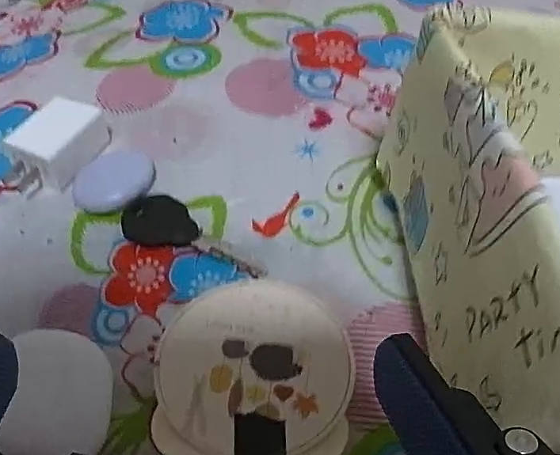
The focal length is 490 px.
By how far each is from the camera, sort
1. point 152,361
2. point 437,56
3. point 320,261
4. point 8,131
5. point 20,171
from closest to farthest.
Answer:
point 437,56
point 152,361
point 320,261
point 20,171
point 8,131

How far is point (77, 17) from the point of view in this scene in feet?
1.208

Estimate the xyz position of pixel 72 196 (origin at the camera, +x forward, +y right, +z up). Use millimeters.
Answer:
(230, -104, 15)

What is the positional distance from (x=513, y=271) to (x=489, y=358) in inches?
1.04

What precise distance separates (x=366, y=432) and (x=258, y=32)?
0.283 meters

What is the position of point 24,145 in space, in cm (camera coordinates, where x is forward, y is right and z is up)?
(22.4, -13.0, 4.2)

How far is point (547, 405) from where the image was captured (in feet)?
0.307

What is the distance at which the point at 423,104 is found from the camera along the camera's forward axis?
0.172m

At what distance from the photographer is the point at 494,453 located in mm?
73

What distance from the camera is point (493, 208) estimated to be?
123 mm

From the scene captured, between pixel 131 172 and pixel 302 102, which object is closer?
pixel 131 172

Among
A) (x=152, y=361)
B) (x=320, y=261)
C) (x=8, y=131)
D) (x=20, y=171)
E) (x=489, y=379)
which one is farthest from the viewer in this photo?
(x=8, y=131)

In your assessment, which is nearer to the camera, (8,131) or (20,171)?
(20,171)

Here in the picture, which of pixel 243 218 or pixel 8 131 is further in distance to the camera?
pixel 8 131

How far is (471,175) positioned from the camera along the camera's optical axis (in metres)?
0.135

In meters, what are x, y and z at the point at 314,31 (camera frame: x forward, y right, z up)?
(0.343, 0.030, 0.145)

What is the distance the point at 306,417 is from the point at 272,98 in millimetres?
190

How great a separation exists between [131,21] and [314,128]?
19.6cm

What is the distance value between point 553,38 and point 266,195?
0.154 metres

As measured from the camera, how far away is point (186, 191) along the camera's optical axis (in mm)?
238

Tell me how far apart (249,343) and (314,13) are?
28.4 cm

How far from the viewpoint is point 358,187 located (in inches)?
9.49

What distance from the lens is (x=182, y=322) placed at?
18.1 centimetres
